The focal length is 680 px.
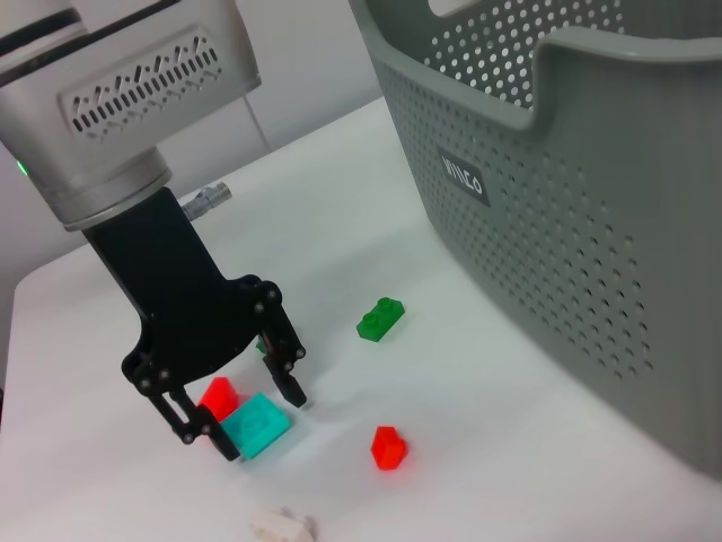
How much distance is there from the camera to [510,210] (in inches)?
12.41

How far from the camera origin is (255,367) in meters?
0.466

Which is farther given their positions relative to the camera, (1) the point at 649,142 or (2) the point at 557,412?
(2) the point at 557,412

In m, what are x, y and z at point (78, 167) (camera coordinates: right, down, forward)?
(-0.115, -0.042, 0.275)

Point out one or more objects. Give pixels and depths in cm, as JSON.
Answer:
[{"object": "red block", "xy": [217, 396], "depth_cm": 42.8}, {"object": "teal block", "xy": [254, 427], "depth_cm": 39.9}]

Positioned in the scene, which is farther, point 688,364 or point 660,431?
point 660,431

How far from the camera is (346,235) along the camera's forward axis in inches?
22.31

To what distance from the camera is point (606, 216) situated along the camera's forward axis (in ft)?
0.795

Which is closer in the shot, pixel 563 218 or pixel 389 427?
pixel 563 218

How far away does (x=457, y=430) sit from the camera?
1.181ft

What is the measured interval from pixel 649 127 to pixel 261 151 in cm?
65.7

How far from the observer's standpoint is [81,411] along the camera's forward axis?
499 mm

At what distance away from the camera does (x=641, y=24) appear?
52.5cm

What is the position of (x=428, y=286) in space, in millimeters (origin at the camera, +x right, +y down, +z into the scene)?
(41, 9, 470)

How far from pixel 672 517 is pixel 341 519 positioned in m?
0.151

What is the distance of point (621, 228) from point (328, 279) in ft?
1.012

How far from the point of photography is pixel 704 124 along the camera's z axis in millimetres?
179

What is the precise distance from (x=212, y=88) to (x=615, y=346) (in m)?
0.201
